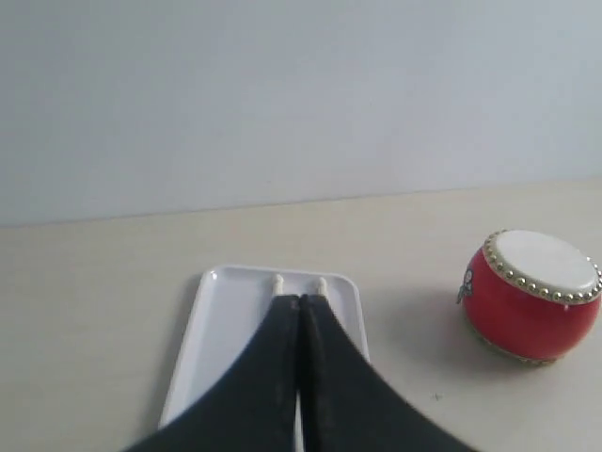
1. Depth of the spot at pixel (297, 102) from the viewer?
The image puts the spot at pixel (297, 102) at a depth of 64.9 centimetres.
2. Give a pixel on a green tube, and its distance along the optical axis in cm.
I don't see any green tube in this image.
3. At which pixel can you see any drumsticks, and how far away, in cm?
(277, 282), 57.8 centimetres
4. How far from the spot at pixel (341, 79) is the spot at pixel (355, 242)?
The distance separating the spot at pixel (355, 242) and the spot at pixel (341, 79) is roughly 23.3 centimetres.
